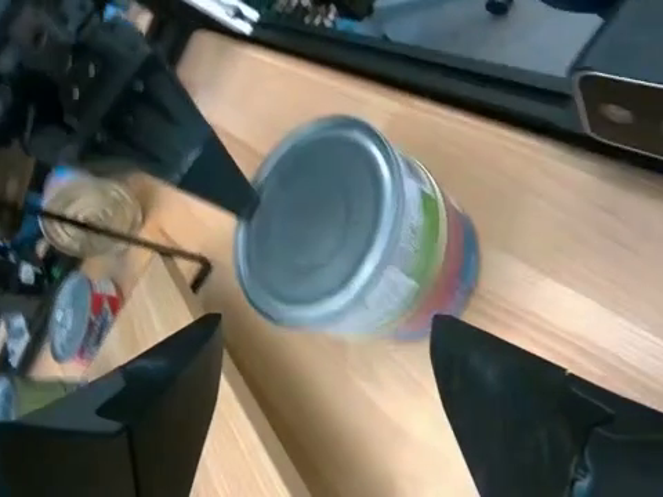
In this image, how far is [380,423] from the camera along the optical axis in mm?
222

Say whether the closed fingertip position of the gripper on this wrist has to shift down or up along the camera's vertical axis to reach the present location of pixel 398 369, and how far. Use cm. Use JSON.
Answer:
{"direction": "down", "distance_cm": 4.0}

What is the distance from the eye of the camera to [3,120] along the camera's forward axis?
162 millimetres

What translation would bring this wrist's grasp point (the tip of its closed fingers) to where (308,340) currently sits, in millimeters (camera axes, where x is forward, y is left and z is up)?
(154, 14, -34)

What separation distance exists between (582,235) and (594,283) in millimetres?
20

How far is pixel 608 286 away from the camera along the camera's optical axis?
0.18 metres

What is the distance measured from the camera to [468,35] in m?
1.15

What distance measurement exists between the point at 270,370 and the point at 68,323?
0.24 metres

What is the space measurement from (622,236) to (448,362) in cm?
12.6

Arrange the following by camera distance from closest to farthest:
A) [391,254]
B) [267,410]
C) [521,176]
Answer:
[391,254] → [521,176] → [267,410]

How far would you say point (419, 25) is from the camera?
125.1 centimetres

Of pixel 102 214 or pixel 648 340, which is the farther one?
pixel 102 214

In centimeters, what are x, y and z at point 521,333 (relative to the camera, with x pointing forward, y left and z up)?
(19.5, -7.9, -3.6)

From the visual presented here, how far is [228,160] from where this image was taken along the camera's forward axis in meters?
0.20

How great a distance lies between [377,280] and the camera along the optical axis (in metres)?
0.16

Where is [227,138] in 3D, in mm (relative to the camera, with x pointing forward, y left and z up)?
(367, 87, 91)

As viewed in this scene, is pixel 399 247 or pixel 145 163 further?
pixel 145 163

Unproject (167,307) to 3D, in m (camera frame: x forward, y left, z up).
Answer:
(0.279, 0.106, -0.038)

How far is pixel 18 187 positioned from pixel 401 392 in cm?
20.2

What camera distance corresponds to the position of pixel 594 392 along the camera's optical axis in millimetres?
69

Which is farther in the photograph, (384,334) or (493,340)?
(384,334)

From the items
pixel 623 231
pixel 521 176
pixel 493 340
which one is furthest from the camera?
pixel 521 176

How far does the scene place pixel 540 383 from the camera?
70mm

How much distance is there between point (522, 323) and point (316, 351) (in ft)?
0.37

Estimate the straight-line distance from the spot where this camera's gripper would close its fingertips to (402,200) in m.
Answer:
0.06

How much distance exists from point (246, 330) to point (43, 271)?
0.33 m

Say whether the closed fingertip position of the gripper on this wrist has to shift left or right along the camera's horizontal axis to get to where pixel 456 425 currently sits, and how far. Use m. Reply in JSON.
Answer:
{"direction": "right", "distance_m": 0.025}
